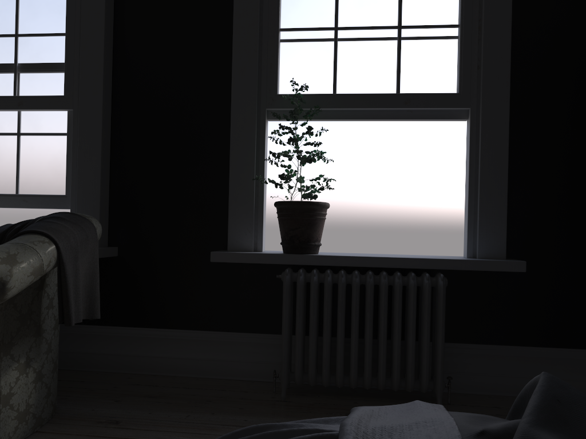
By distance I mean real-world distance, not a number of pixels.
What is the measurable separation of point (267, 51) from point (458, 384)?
261 centimetres

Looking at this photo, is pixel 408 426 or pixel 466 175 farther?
pixel 466 175

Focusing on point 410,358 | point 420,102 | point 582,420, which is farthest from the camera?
point 420,102

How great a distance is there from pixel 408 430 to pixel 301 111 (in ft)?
8.81

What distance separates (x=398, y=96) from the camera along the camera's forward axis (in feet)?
11.1

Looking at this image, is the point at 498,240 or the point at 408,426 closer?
the point at 408,426

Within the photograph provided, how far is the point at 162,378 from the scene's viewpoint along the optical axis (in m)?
3.56

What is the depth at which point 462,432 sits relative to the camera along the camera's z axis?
2.77 ft

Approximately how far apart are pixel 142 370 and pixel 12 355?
1371mm

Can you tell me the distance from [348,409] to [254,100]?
2.09m

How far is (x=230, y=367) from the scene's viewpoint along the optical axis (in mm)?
3583

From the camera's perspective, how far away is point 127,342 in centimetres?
369

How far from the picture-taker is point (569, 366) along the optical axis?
334cm

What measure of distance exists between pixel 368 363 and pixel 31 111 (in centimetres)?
303

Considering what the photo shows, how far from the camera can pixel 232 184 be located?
3.49 metres

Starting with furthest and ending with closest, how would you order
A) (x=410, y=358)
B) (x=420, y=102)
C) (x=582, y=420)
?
(x=420, y=102), (x=410, y=358), (x=582, y=420)

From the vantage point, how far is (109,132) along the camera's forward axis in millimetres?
3714

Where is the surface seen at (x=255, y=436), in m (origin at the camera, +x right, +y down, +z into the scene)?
(-0.07, 0.40, 0.99)

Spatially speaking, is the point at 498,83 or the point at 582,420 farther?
the point at 498,83

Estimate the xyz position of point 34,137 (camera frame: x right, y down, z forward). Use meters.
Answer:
(-1.93, -0.69, 3.78)

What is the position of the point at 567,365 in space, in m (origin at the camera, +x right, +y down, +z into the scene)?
(1.81, 0.90, 3.34)

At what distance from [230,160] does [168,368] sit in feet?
5.09

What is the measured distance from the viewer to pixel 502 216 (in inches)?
129
